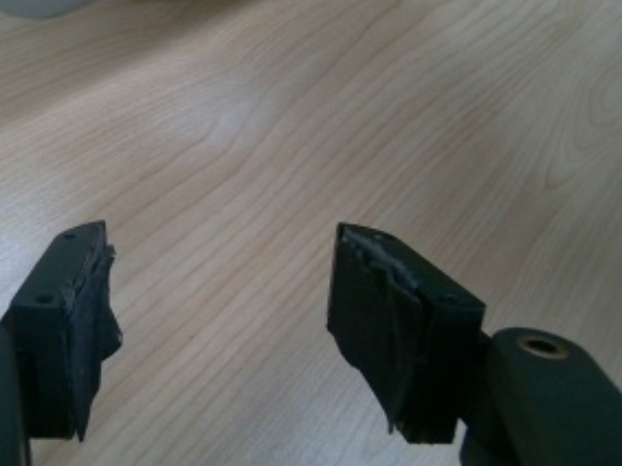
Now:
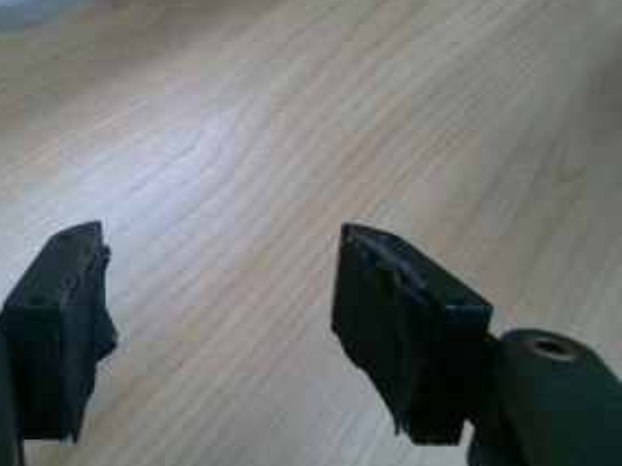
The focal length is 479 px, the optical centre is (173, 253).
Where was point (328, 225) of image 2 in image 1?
[331, 216]
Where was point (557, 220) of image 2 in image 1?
[543, 224]
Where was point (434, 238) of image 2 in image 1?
[429, 234]
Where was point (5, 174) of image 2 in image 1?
[31, 152]
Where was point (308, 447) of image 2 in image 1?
[309, 421]
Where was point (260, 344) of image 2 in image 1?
[266, 323]
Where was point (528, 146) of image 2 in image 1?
[519, 153]
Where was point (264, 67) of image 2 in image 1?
[275, 65]
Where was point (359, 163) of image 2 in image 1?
[361, 160]
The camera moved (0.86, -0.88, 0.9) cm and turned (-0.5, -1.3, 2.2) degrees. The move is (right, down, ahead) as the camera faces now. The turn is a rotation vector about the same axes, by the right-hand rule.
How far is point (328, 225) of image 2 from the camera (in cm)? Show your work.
Same point in image 1: (331, 216)
Lens distortion: small
With the camera's turn undone = (331, 216) rotated by (0.5, 1.3, -2.2) degrees = (342, 205)
Disparity in y = 205 − 225 = -20 px
Pixels from centre = 205 − 253 = -48 px
Depth = (focal length × move down − pixels from centre × move ahead) / disparity = (479 × (-0.88) − (-48) × 0.9) / (-20) = (-421.52 − (-43.2)) / (-20) = -378.32 / (-20) = 18.9 cm
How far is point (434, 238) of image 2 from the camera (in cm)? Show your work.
Same point in image 1: (429, 234)
Lens distortion: small
With the camera's turn undone = (429, 234) rotated by (0.5, 1.3, -2.2) degrees = (442, 219)
Disparity in y = 219 − 238 = -19 px
Pixels from centre = 219 − 253 = -34 px
Depth = (focal length × move down − pixels from centre × move ahead) / disparity = (479 × (-0.88) − (-34) × 0.9) / (-19) = (-421.52 − (-30.6)) / (-19) = -390.92 / (-19) = 20.6 cm
